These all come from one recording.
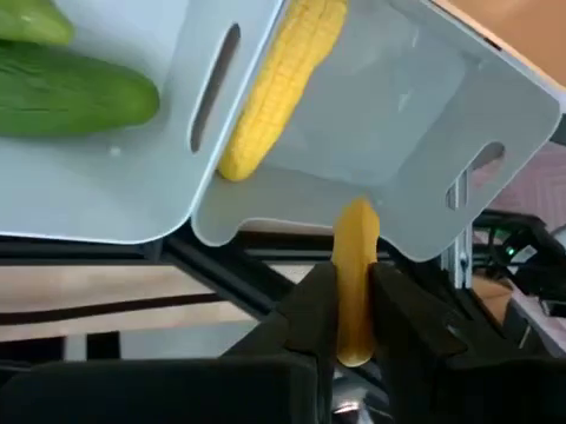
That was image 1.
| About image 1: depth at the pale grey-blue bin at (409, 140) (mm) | 294 |
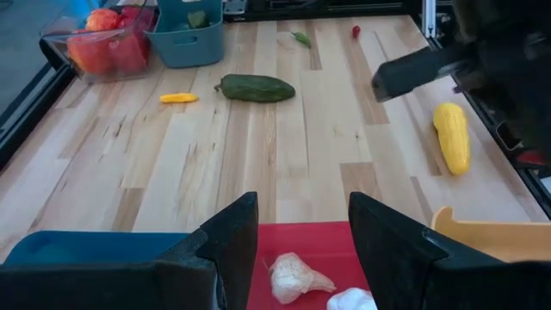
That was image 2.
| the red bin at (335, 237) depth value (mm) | 275 |
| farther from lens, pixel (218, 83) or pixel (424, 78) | pixel (218, 83) |
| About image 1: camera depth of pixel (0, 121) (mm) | 162 |
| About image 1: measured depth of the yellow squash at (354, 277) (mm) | 99 |
